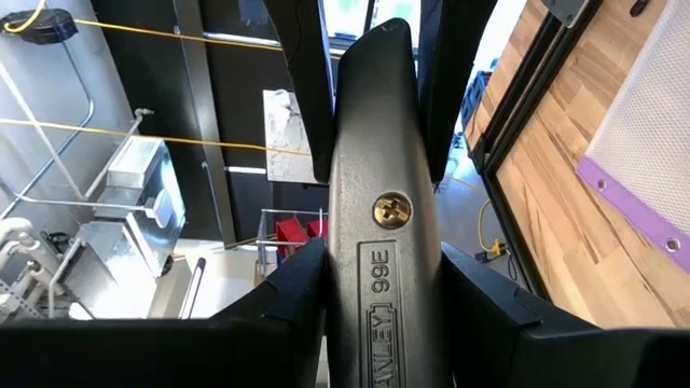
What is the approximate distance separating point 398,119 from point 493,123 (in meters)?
0.633

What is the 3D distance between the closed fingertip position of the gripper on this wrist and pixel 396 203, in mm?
29

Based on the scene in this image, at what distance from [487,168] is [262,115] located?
3009mm

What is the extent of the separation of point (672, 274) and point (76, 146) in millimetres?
3785

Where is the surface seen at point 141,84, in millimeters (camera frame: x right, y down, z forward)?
(-1938, -1061, 3248)

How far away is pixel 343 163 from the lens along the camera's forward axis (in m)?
0.096

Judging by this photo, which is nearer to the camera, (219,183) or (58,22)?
(58,22)

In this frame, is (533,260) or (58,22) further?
(58,22)

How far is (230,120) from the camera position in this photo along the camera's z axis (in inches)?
134.47

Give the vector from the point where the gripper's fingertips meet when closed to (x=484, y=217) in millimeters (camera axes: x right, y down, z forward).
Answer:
(283, 23, 636)

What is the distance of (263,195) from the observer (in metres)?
3.995

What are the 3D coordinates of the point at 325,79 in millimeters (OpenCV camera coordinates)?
(-7, -35, 102)

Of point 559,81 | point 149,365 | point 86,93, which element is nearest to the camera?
point 149,365

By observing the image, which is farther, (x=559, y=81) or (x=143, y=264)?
(x=143, y=264)

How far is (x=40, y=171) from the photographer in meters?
2.659

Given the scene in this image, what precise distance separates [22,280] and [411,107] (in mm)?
3129

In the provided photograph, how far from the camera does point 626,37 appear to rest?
0.413 m

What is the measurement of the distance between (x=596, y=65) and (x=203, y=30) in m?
3.144

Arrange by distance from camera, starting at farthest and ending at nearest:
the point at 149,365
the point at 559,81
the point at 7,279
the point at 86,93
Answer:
1. the point at 86,93
2. the point at 7,279
3. the point at 559,81
4. the point at 149,365

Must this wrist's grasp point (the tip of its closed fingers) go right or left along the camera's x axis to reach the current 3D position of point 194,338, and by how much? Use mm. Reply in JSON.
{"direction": "left", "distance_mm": 25}

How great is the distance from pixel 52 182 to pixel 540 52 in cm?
348.5

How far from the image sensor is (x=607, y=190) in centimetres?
41.9

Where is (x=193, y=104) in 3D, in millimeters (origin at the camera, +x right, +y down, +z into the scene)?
(-1485, -898, 3335)

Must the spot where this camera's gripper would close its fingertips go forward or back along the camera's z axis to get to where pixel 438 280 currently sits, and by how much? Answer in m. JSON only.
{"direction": "back", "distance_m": 0.029}

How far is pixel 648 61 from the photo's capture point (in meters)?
0.379

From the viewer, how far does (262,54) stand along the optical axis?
302.0 centimetres

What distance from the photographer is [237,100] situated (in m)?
3.287
